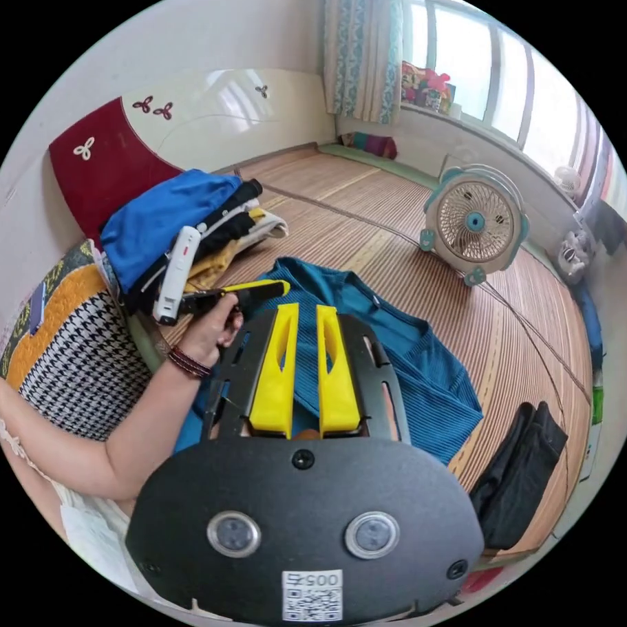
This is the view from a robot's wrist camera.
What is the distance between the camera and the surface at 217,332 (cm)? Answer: 23.6 centimetres.
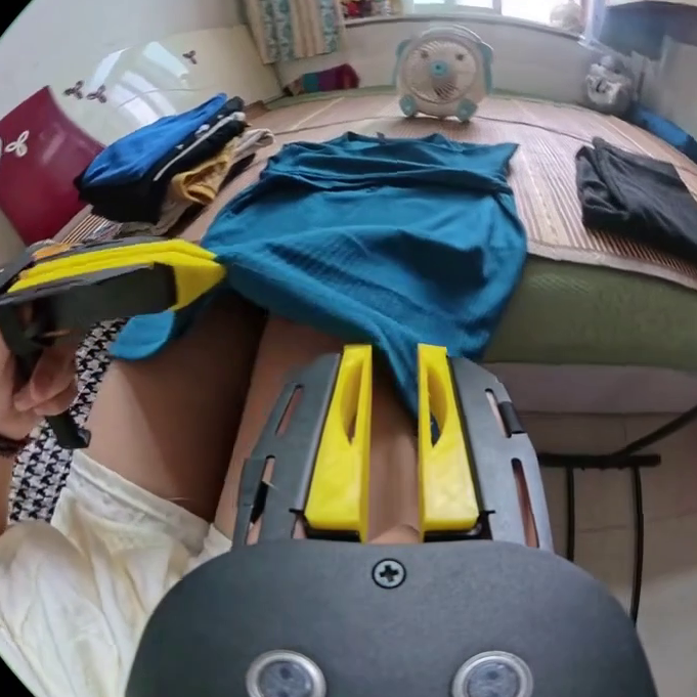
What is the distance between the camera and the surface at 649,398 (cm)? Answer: 41.3 centimetres.
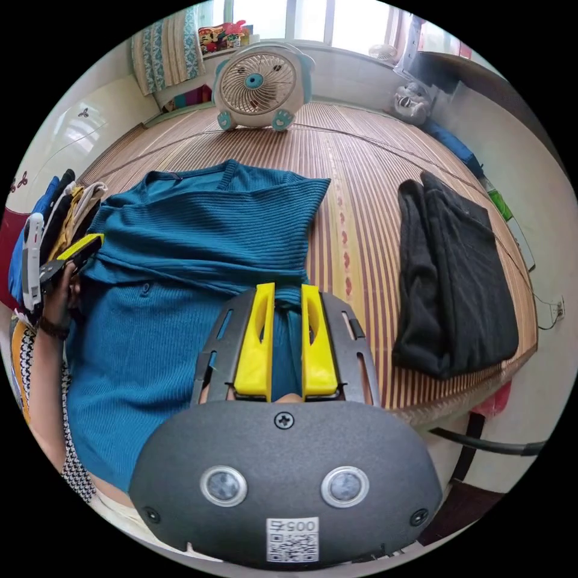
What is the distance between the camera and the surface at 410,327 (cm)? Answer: 14.1 centimetres.
